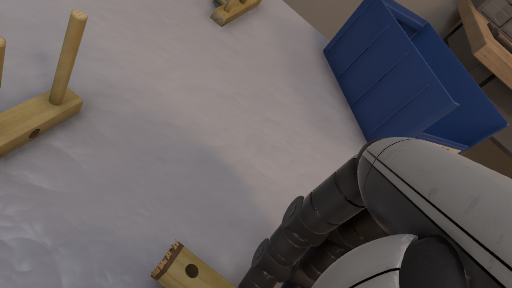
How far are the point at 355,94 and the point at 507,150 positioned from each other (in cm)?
73.7

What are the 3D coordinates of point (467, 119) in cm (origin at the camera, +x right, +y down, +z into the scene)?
(31.7, -3.7, 54.0)

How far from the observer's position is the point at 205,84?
1.279 ft

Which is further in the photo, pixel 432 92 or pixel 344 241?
pixel 432 92

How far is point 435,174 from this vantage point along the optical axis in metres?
0.113

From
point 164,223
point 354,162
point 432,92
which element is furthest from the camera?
point 432,92

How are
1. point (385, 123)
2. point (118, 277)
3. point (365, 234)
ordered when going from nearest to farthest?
point (365, 234), point (118, 277), point (385, 123)

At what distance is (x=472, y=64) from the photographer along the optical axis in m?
0.947

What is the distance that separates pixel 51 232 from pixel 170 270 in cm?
8.0

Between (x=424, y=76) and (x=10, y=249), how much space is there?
0.449 m

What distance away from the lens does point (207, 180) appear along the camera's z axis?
31.2 cm

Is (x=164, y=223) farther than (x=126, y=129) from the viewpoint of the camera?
No

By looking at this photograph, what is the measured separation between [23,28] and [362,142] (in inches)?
16.15

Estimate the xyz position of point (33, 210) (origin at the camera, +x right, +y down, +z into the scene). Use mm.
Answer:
(-138, 41, 223)

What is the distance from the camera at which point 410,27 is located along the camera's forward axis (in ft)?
2.042

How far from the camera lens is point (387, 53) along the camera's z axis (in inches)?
19.69

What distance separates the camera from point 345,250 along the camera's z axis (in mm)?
226

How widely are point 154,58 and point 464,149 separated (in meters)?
0.444

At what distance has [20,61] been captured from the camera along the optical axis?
28.1 cm

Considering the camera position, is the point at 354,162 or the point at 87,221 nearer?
the point at 354,162

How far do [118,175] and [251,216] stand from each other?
116 millimetres

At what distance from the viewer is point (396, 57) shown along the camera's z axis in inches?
19.16

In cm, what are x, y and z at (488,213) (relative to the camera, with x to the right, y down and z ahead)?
(5.7, 1.7, 8.9)
